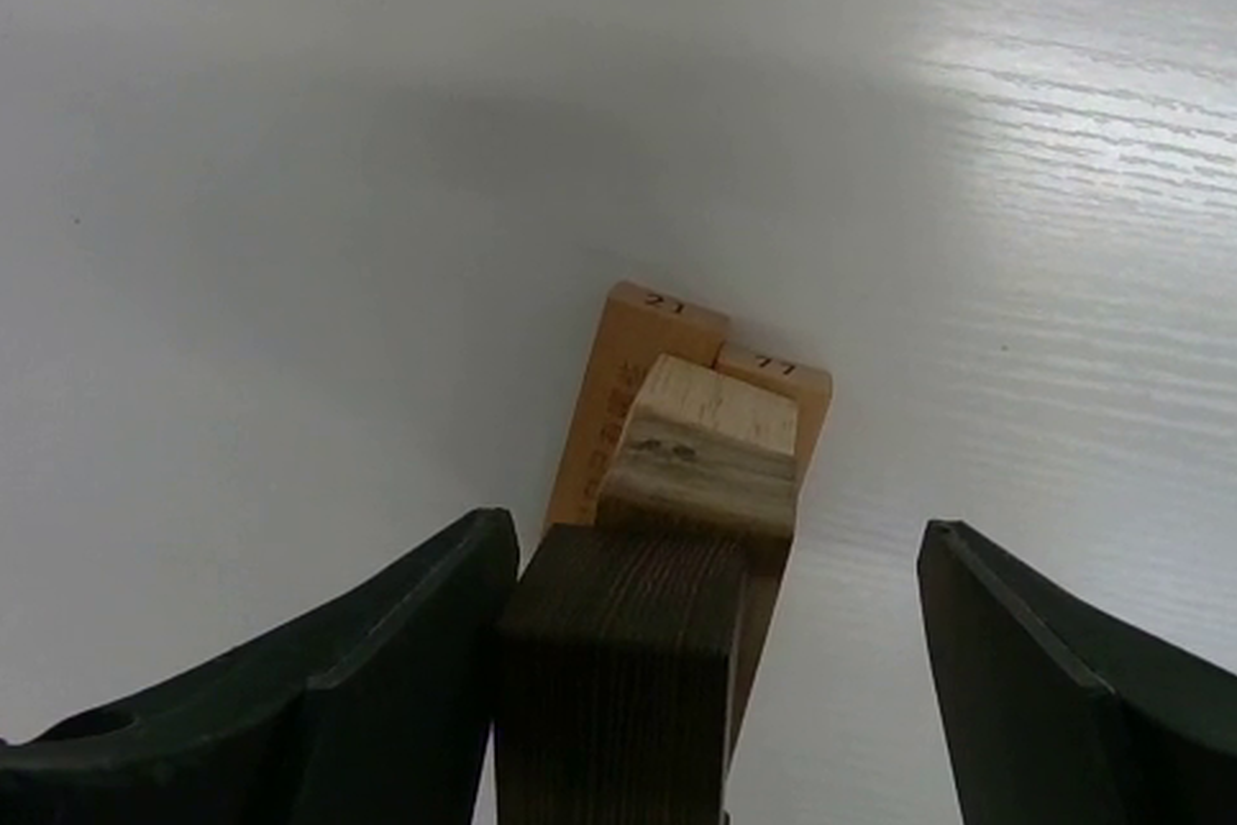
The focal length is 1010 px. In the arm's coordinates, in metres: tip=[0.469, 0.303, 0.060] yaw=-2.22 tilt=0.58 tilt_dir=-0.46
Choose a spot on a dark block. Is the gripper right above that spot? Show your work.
Dark block: pixel (621, 767)
Going straight down, the gripper lands at: (709, 537)
Offset right in the image ≈ -0.007 m
Offset up in the image ≈ -0.019 m
Image right, in the arm's axes = (cos(yaw), sin(yaw)) = (cos(-2.22), sin(-2.22)) = (-0.605, -0.797)
Image up, in the arm's axes = (-sin(yaw), cos(yaw)) = (0.797, -0.605)
Move = offset right * image right + offset up * image up = -0.007 * (-0.605, -0.797) + (-0.019) * (0.797, -0.605) = (-0.011, 0.017) m
Target = tip + move = (0.469, 0.303) + (-0.011, 0.017) = (0.458, 0.320) m
Length of the move = sqrt((-0.011)^2 + 0.017^2) = 0.02025 m
Lined up (within 0.02 m)? 0.02025 >= 0.02, so no
